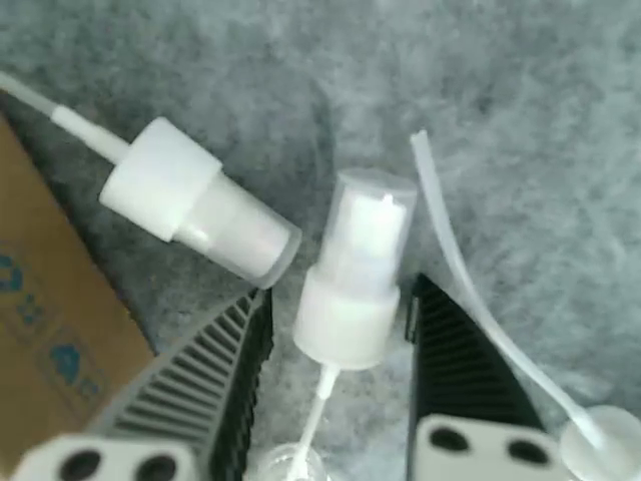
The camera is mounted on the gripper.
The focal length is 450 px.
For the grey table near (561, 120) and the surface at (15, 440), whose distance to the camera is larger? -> The grey table near (561, 120).
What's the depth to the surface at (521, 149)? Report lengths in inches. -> 4.8in.
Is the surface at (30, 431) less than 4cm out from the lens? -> No.
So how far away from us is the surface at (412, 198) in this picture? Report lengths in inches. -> 4.5in.
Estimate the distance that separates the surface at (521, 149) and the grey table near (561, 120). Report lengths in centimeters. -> 1.2cm.
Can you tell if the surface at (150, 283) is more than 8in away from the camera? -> No.
